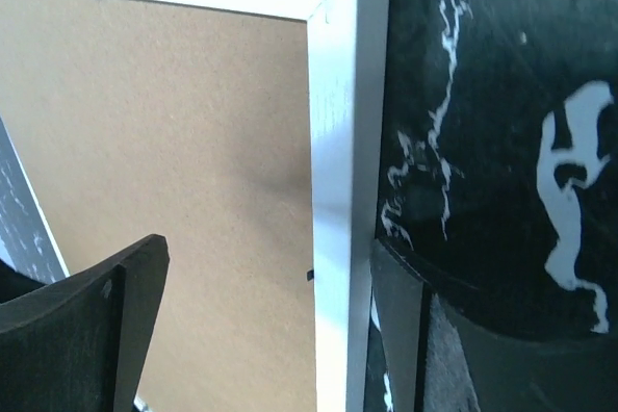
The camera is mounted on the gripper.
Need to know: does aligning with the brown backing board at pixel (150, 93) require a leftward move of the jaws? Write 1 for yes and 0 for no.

1

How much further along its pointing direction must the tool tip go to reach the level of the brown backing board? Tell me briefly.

Close to 0.076 meters.

